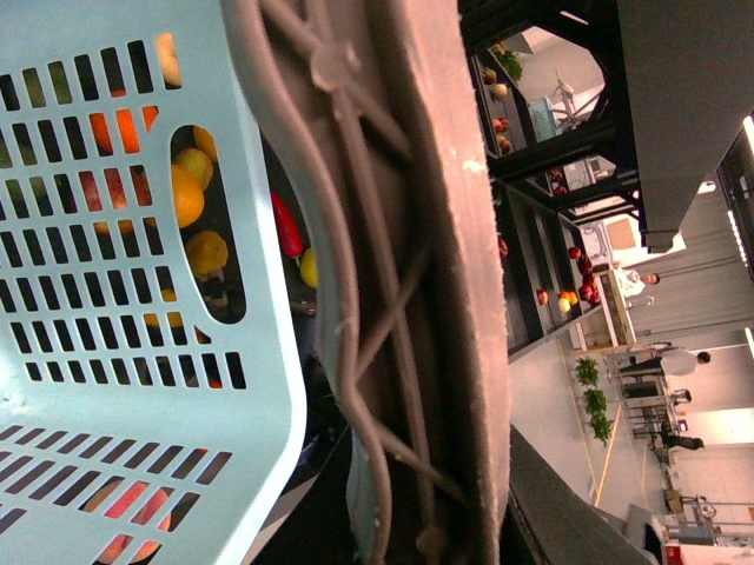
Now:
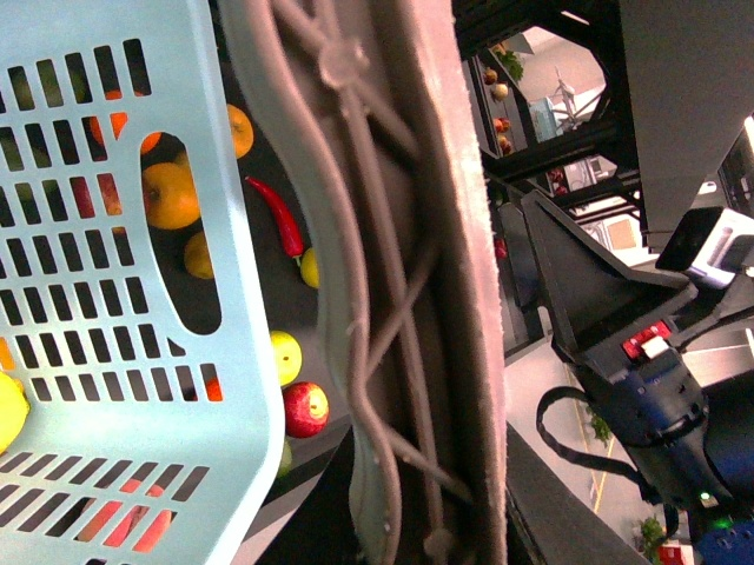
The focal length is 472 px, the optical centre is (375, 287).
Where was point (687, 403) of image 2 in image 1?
moved
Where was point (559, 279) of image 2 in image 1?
moved
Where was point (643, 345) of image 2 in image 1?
moved
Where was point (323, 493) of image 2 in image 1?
on the gripper
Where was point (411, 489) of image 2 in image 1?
moved
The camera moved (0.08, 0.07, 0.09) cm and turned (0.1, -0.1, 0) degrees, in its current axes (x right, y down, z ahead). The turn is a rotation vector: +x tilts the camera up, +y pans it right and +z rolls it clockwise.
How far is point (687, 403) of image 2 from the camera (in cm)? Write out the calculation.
Match in image 1: it moved, so can't triangulate
Estimated depth ≈ 21.5 cm
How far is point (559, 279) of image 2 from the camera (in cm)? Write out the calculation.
Match in image 1: it moved, so can't triangulate
Estimated depth ≈ 21.0 cm
